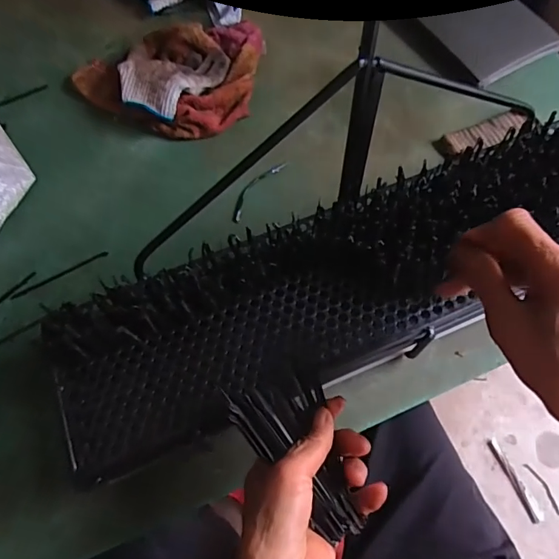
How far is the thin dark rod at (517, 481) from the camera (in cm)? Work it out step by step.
Edge pixels: (491, 438), (540, 522)
Real span ≈ 20.2 cm
Apparent span = √((540 − 491)² + (522 − 438)²) = 97 px
Focal length ≈ 450 px
Depth = focal length × real span ÷ apparent span = 450 × 20.2 ÷ 97 = 93.7 cm
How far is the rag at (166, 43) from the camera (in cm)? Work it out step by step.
Edge pixels: (70, 78), (257, 68)
Real span ≈ 24.4 cm
Apparent span = √((257 − 70)² + (78 − 68)²) = 187 px
Depth = focal length × real span ÷ apparent span = 450 × 24.4 ÷ 187 = 58.7 cm
